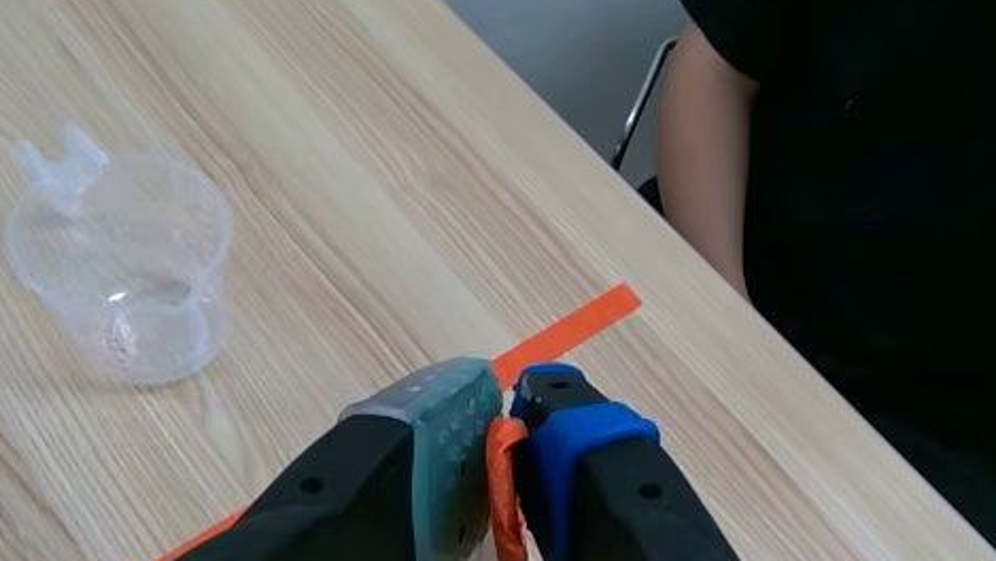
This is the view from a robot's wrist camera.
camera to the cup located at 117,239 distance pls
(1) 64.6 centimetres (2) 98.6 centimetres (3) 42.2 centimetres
(3) 42.2 centimetres
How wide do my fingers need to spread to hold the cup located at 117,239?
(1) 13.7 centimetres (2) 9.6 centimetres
(2) 9.6 centimetres
